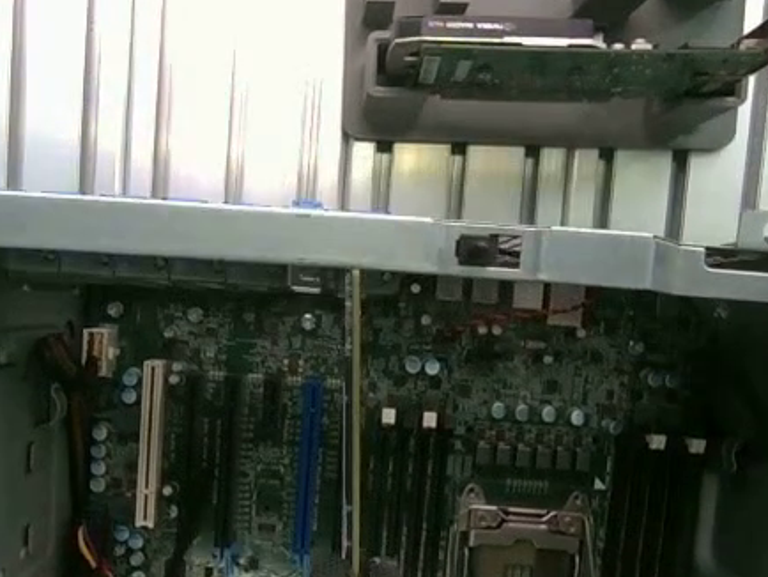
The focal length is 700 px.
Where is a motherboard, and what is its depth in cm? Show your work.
Pixel: (241, 480)
Opposite edges: (88, 473), (614, 450)
Size in the image = √((614 − 88)² + (473 − 450)²) = 527 px
Physical size ≈ 27.5 cm
Distance = focal length × physical size / size in the image = 700 × 27.5 / 527 = 36.5 cm
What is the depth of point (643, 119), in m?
0.360
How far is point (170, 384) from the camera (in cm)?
36.2
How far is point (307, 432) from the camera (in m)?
0.364
